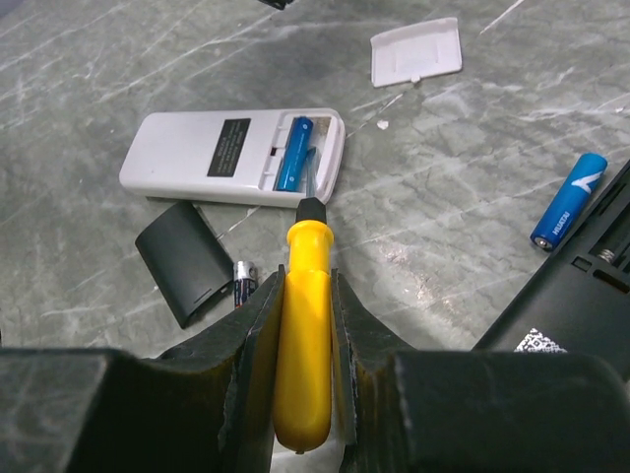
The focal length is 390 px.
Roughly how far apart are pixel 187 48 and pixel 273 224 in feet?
0.633

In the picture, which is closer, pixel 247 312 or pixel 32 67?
pixel 247 312

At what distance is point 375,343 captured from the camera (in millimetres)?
83

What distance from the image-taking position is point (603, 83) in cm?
17.5

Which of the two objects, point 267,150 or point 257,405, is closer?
point 257,405

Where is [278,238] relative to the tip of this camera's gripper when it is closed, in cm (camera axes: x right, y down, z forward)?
(-1.7, -1.6, 4.9)

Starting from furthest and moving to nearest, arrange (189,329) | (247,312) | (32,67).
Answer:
(32,67), (189,329), (247,312)

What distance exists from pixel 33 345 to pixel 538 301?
0.262 meters

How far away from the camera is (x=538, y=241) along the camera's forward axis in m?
0.151

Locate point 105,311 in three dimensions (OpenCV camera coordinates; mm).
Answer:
(-121, 43, 215)

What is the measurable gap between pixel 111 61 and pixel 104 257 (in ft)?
0.667

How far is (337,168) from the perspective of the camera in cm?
19.3

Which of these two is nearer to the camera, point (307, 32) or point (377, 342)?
point (377, 342)

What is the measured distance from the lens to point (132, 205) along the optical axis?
24.6 cm

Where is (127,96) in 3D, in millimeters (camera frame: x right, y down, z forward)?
(-155, -109, 305)

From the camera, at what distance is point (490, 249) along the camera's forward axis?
16.0 cm

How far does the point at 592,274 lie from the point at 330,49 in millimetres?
196

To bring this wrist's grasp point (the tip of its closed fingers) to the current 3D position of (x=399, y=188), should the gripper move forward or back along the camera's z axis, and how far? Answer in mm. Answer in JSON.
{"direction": "forward", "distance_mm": 38}

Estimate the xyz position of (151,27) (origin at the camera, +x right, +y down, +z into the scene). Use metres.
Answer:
(-0.152, -0.184, 0.341)

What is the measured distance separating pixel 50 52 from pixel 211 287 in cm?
36.4

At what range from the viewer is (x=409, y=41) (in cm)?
22.4

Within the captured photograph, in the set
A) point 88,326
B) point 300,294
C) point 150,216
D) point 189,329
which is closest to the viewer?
point 300,294

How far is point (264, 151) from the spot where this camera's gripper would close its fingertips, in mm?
86

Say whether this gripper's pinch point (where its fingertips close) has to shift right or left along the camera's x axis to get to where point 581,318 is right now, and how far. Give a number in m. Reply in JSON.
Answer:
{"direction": "right", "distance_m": 0.091}

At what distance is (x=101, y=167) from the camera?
27.5 centimetres

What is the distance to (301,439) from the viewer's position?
0.332 feet

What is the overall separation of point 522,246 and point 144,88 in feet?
0.951
